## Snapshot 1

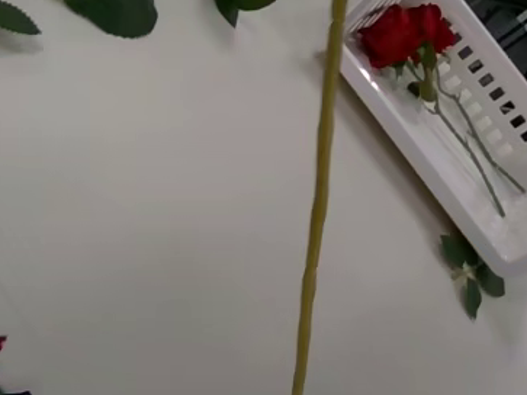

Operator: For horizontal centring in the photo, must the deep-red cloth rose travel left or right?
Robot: Left
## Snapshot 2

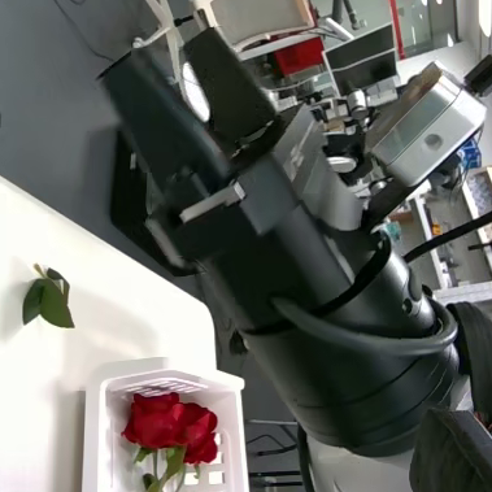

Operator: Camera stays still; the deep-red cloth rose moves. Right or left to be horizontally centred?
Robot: Right
